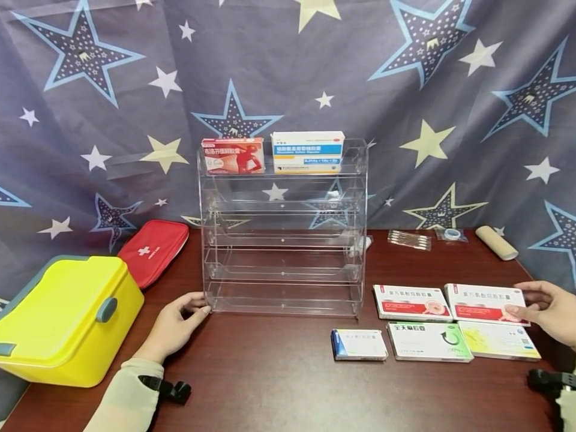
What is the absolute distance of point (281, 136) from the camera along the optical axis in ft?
1.71

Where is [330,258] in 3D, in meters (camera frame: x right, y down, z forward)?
(0.106, 0.119, 0.753)

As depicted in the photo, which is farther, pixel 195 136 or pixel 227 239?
pixel 227 239

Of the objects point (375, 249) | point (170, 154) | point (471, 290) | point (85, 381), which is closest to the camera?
point (85, 381)

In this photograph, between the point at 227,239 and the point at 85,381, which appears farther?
the point at 227,239

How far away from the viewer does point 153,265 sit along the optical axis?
68.1 cm

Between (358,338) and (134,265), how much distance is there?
21.29 inches

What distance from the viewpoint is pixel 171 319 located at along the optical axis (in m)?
0.52

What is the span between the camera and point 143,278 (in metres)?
0.65

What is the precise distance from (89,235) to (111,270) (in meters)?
0.19

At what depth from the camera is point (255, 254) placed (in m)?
0.74

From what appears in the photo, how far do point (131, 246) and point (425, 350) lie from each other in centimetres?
72.1

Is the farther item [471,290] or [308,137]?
[471,290]

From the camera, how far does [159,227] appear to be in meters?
0.79

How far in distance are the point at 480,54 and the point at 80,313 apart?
84.9 cm

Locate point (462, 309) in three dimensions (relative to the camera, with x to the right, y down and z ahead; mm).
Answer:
(335, 201, 584)

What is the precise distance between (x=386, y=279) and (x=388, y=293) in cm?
5.2

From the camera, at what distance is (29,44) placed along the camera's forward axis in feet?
1.57

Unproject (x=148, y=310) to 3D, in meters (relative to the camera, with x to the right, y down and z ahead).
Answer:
(-0.310, 0.232, 0.624)

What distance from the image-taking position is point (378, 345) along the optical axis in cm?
52.8

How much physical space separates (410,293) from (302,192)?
34.3cm

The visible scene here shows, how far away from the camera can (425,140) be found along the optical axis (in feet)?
2.12

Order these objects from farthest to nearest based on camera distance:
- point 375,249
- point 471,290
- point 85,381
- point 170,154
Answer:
1. point 375,249
2. point 170,154
3. point 471,290
4. point 85,381
